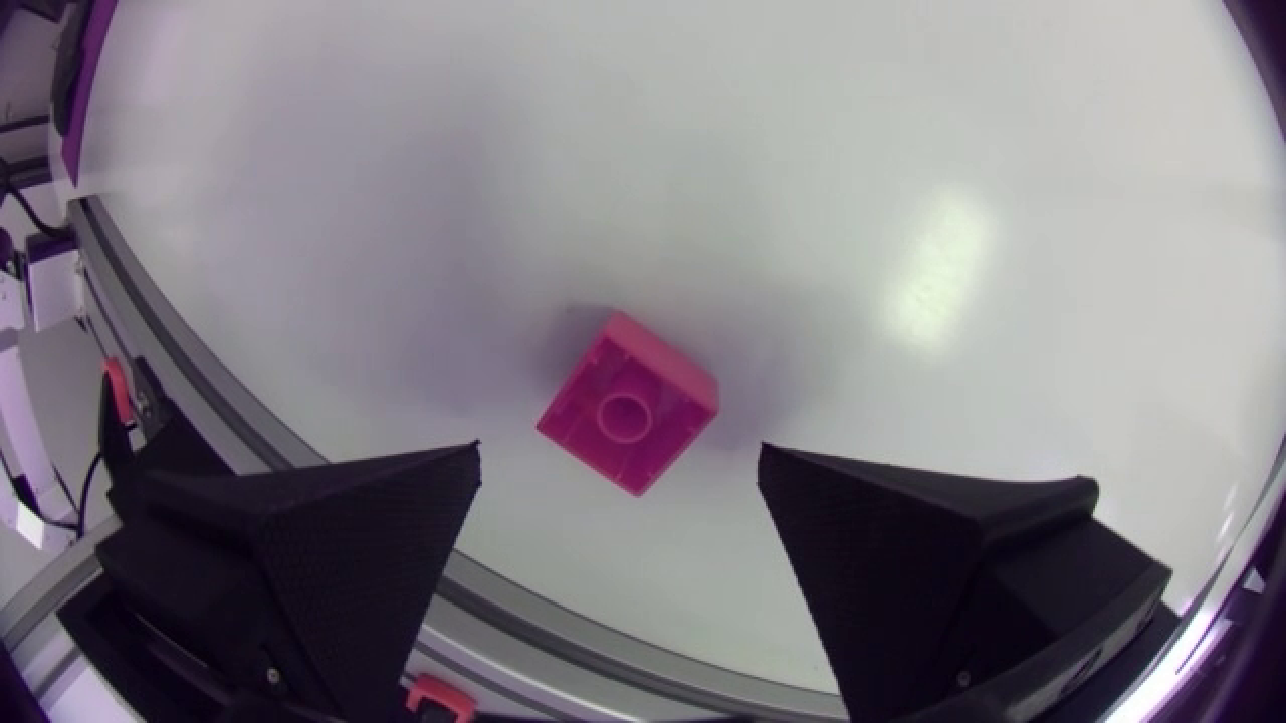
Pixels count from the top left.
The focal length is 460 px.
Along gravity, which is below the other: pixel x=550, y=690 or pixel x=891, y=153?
pixel x=891, y=153
